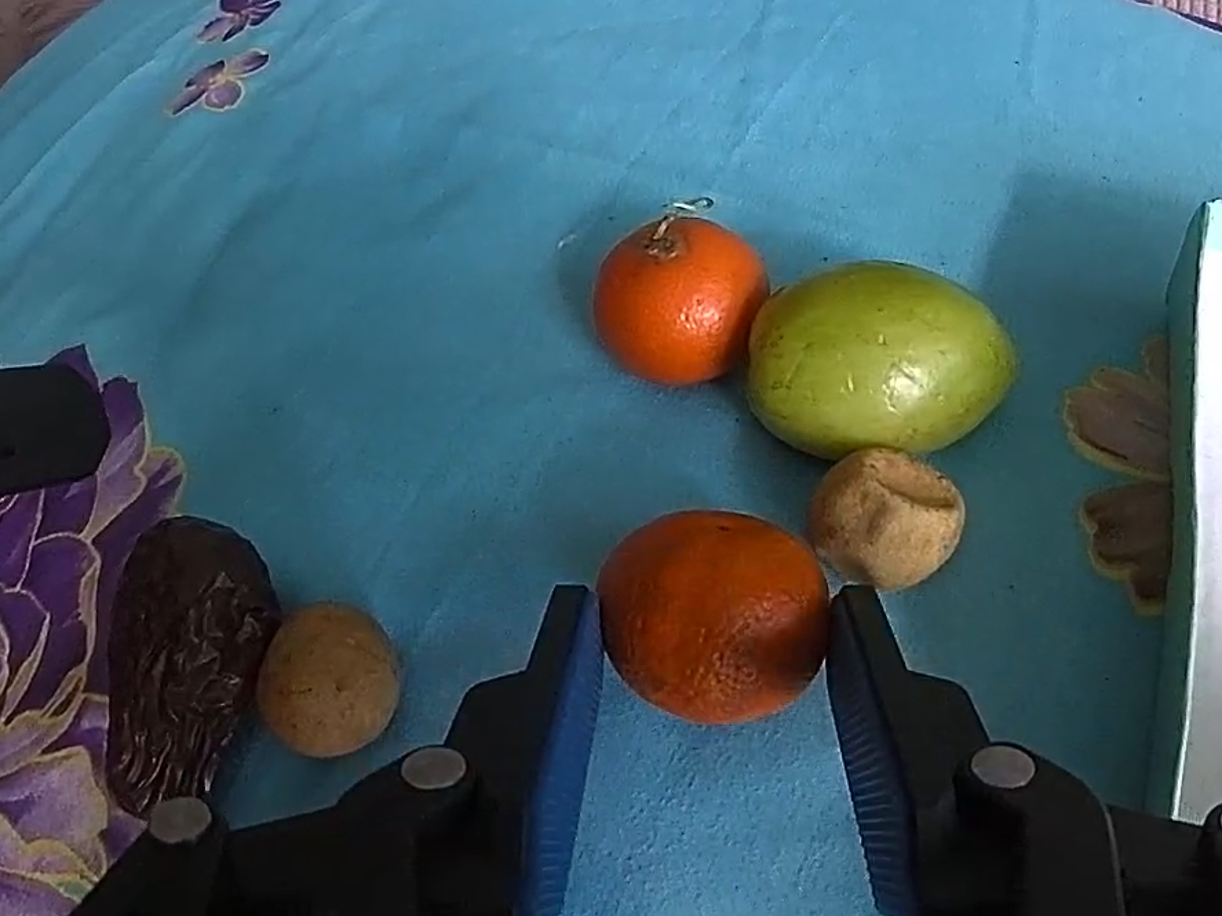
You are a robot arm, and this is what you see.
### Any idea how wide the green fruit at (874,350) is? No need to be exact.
0.03 m

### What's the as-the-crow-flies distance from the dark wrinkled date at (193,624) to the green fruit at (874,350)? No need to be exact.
0.12 m

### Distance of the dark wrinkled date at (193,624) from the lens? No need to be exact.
0.12 m

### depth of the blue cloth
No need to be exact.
0.22 m

